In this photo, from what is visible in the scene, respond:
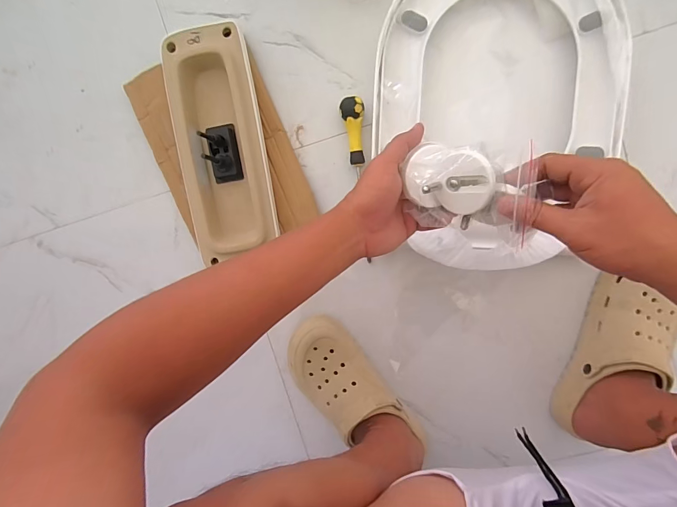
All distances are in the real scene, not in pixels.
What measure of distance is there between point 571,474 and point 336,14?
637mm

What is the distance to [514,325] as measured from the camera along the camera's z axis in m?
0.55

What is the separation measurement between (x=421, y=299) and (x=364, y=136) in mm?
259

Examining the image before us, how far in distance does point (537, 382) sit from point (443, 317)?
177 millimetres

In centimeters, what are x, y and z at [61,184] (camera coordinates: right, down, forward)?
(-42.1, -10.5, 54.0)

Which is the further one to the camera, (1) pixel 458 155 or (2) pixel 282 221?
(2) pixel 282 221

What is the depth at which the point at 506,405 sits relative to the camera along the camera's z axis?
0.56m

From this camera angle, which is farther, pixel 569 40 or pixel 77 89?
pixel 77 89

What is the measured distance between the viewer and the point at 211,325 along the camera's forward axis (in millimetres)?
266

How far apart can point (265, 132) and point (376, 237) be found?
270 millimetres

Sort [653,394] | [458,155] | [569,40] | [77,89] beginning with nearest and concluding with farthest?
[458,155] < [653,394] < [569,40] < [77,89]

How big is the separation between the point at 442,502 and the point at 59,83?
0.71m

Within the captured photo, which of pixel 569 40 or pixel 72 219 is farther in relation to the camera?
pixel 72 219

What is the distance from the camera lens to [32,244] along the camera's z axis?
0.55 metres

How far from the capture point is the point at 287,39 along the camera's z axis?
20.20 inches

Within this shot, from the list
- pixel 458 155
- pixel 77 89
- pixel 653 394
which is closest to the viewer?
pixel 458 155

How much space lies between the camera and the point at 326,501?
0.825ft

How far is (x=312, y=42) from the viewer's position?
20.18 inches

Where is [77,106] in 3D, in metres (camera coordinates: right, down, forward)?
(-0.385, -0.216, 0.524)

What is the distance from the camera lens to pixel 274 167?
1.705 ft

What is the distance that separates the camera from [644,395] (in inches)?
16.88

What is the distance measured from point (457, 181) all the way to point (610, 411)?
38.4cm

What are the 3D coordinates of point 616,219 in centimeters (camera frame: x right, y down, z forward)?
(20.0, -2.5, 25.6)
